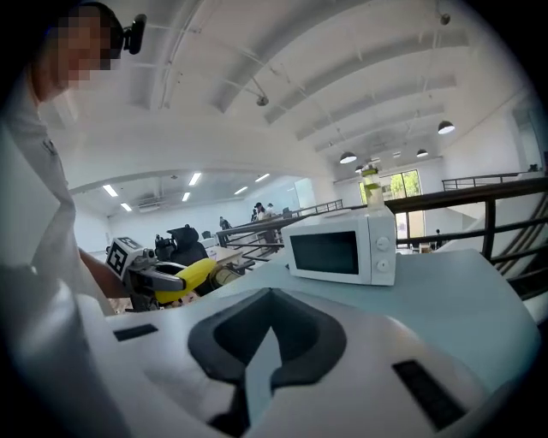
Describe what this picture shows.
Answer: A fisheye view from a gripper shows a white microwave on a pale table, a person in light clothing on the left beside a device with a yellow part, and a large white room with railings behind.
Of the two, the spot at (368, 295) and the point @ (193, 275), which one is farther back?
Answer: spot at (368, 295)
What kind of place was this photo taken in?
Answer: It was taken indoors, in a large, bright room with a white beamed ceiling and dark railings.
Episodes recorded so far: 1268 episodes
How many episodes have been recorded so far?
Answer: So far, 1268 episodes have been recorded.
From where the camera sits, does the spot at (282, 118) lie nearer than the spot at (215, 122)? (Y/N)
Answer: N
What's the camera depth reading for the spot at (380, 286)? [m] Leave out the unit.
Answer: 0.35
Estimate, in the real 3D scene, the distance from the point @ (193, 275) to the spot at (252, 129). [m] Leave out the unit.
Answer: 3.57
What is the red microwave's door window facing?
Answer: The microwave is white, not red, and its dark door window faces the camera.
